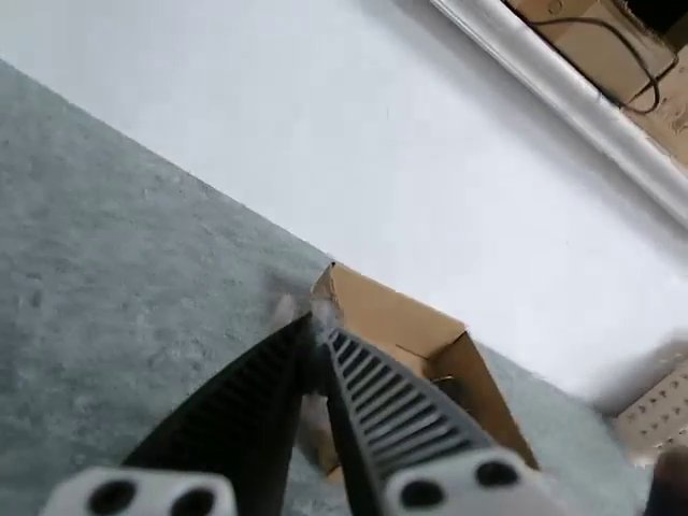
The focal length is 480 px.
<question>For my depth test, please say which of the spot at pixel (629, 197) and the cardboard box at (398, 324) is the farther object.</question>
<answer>the spot at pixel (629, 197)</answer>
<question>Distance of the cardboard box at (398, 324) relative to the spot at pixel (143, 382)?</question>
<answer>~224 millimetres</answer>
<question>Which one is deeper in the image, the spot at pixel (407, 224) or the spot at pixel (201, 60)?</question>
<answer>the spot at pixel (407, 224)</answer>
